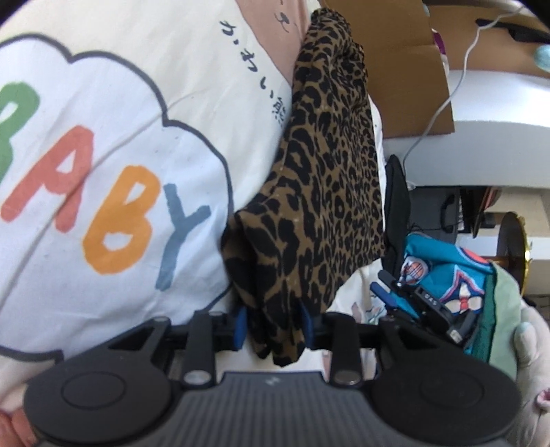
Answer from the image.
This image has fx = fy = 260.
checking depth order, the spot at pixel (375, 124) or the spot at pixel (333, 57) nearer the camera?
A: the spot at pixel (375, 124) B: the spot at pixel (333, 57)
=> B
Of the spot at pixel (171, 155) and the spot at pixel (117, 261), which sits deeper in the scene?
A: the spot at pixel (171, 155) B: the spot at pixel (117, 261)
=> A
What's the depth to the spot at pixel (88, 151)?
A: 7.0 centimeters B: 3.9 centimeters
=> A
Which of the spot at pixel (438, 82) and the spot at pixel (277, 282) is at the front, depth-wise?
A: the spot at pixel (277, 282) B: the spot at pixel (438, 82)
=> A
